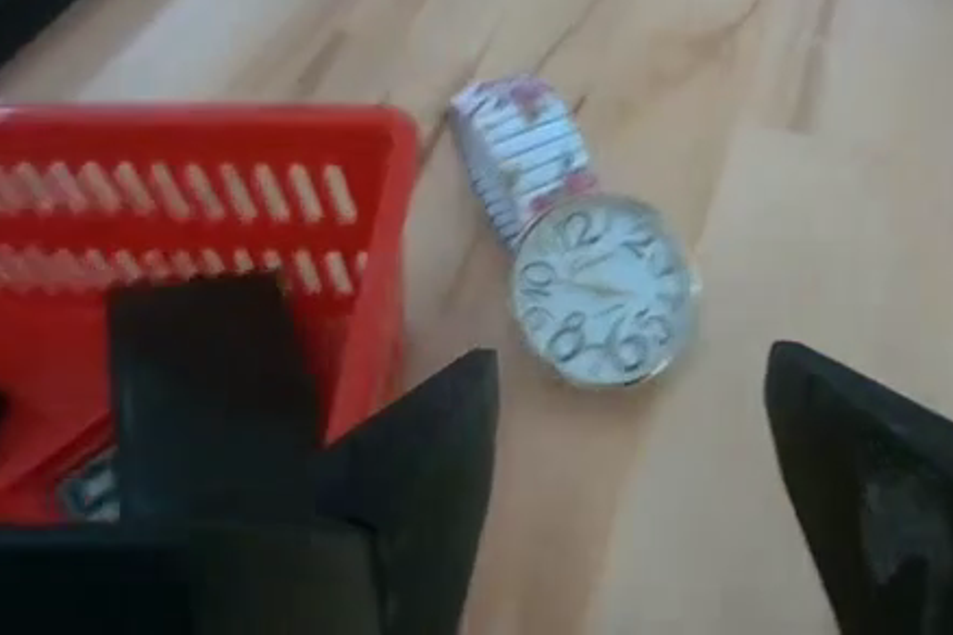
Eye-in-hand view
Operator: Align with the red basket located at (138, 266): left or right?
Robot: Left.
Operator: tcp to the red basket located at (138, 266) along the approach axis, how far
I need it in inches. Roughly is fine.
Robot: Around 2 inches.
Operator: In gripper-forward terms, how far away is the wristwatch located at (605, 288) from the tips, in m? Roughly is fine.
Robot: Around 0.04 metres.
